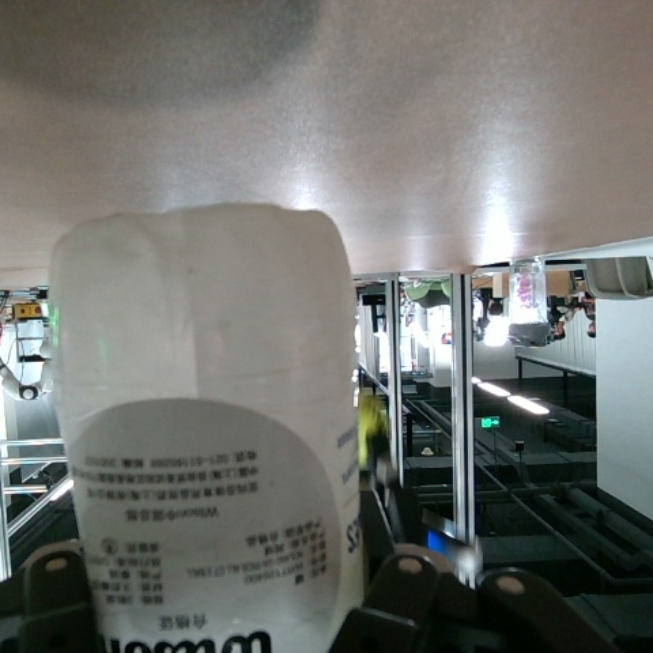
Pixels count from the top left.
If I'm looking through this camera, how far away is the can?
The range from the camera to the can is 100 mm.

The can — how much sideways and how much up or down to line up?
The lateral and vertical move bringing the gripper in line with the can is 4 mm to the left and 50 mm up.

